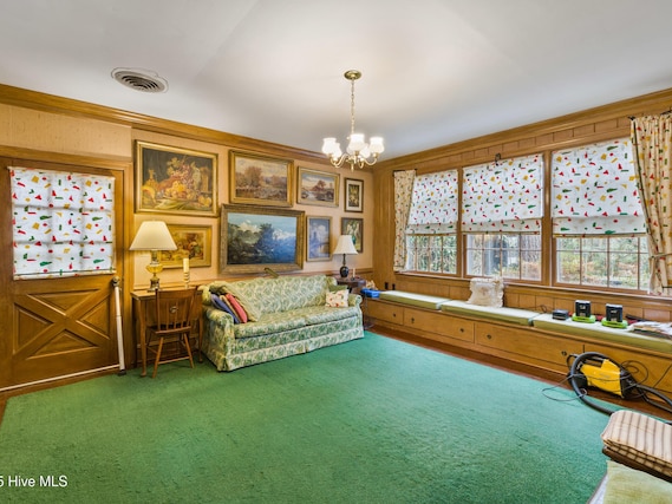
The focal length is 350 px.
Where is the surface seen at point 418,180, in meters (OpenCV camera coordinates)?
(1.37, -1.19, 5.68)

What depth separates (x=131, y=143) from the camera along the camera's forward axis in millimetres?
3918

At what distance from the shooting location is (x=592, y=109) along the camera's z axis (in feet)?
12.2

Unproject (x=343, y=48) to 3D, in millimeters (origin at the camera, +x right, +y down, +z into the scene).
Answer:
(54, -1500, 2549)

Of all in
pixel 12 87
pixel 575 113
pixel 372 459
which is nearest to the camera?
pixel 372 459

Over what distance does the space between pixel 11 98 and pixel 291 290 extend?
3.52 meters

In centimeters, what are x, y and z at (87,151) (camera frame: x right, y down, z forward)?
(-258, -105, 362)

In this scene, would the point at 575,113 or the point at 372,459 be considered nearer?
the point at 372,459

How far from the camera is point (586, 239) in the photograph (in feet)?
13.0

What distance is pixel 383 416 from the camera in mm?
2756

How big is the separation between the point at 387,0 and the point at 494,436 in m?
2.96

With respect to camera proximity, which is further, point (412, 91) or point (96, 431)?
point (412, 91)

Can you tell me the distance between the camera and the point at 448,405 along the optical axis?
2.92 metres

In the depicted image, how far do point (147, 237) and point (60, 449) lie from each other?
1980 millimetres

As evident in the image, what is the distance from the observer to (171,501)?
73.5 inches

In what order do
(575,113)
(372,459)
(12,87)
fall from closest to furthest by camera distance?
(372,459) → (12,87) → (575,113)

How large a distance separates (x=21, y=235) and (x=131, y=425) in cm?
219

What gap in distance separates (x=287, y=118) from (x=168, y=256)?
7.13ft

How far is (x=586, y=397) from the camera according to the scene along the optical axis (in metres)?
3.06

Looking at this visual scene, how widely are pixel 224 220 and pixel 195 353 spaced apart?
5.65ft

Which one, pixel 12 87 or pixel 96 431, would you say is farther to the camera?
pixel 12 87

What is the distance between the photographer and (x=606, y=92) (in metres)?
3.32

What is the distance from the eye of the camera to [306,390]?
10.6ft
